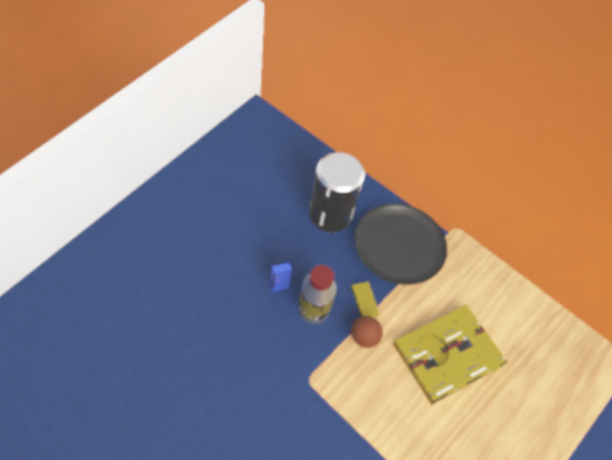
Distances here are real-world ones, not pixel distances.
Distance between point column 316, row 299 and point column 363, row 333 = 8 centimetres
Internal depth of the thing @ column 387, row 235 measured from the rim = 1 centimetre
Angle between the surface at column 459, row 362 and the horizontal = 0 degrees
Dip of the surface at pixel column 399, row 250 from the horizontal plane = 0 degrees
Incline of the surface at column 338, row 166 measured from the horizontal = 0 degrees
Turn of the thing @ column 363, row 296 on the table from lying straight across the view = 75 degrees
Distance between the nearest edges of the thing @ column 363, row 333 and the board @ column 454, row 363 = 2 centimetres
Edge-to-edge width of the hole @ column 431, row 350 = 5 centimetres
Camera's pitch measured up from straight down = 30 degrees
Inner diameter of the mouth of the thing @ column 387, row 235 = 14 centimetres
